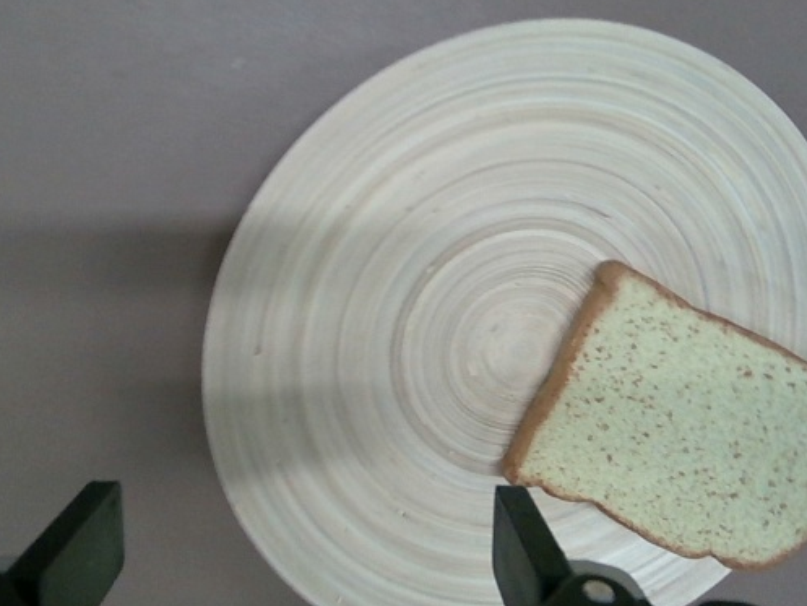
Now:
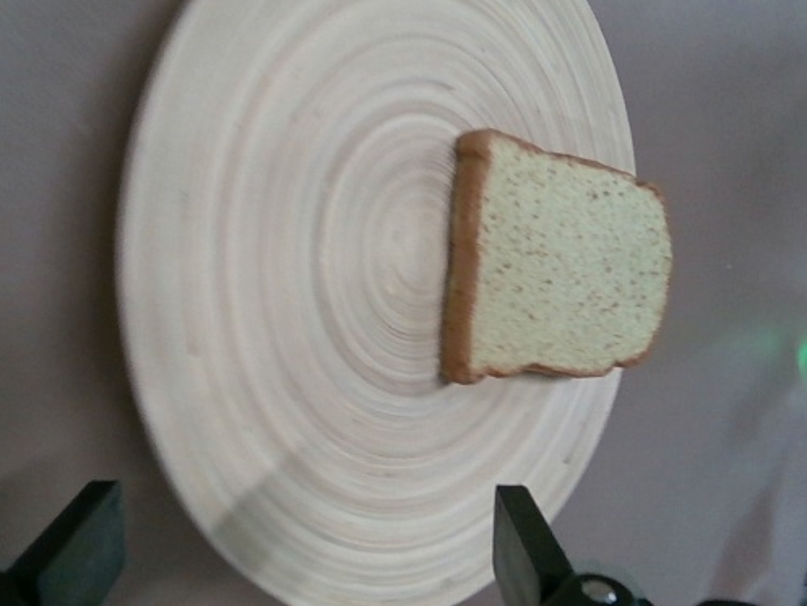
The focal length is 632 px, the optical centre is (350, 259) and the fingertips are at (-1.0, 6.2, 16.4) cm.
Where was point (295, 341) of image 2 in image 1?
[356, 377]
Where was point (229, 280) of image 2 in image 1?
[308, 313]
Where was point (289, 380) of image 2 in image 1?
[339, 403]
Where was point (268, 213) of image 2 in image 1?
[362, 275]
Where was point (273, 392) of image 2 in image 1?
[321, 406]
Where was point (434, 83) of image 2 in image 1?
[584, 207]
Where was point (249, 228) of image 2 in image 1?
[339, 281]
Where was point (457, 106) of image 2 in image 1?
[609, 233]
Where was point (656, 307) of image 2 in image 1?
[801, 526]
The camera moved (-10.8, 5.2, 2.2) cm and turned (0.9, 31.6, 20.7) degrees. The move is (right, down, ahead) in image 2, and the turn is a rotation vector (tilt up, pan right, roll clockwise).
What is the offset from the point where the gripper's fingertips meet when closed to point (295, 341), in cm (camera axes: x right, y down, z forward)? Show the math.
In image 1: (356, 377)
Lens distortion: small
Corrected for the turn = (356, 377) rotated by (-0.9, -31.6, -20.7) degrees = (33, 463)
Shift in x = 33 - 295 = -262 px
Pixels from centre = 33 - 350 = -317 px
Depth = (focal length × move right - pixels from centre × move ahead) / shift = (632 × (-10.8) - (-317) × 2.2) / (-262) = (-6825.6 - (-697.4)) / (-262) = -6128.2 / (-262) = 23.4 cm
Right of the camera = (x - centre x) × depth / focal length = (295 - 350) × 23.4 / 632 = -2.0 cm
Down from the camera = (y - centre y) × depth / focal length = (341 - 259) × 23.4 / 632 = 3.0 cm
Offset = (right, down, depth) - fingertips = (-2.0, 3.0, 23.4) - (-1.0, 6.2, 16.4) = (-1.0, -3.2, 7.0) cm
Between the fingers? no
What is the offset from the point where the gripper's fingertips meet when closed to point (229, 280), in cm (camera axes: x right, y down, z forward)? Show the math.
In image 1: (308, 313)
Lens distortion: small
Corrected for the turn = (308, 313) rotated by (-0.9, -31.6, -20.7) degrees = (-58, 422)
Shift in x = -58 - 229 = -287 px
Pixels from centre = -58 - 350 = -408 px
Depth = (focal length × move right - pixels from centre × move ahead) / shift = (632 × (-10.8) - (-408) × 2.2) / (-287) = (-6825.6 - (-897.6)) / (-287) = -5928 / (-287) = 20.7 cm
Right of the camera = (x - centre x) × depth / focal length = (229 - 350) × 20.7 / 632 = -4.0 cm
Down from the camera = (y - centre y) × depth / focal length = (280 - 259) × 20.7 / 632 = 0.7 cm
Offset = (right, down, depth) - fingertips = (-4.0, 0.7, 20.7) - (-1.0, 6.2, 16.4) = (-3.0, -5.5, 4.3) cm
Between the fingers? no
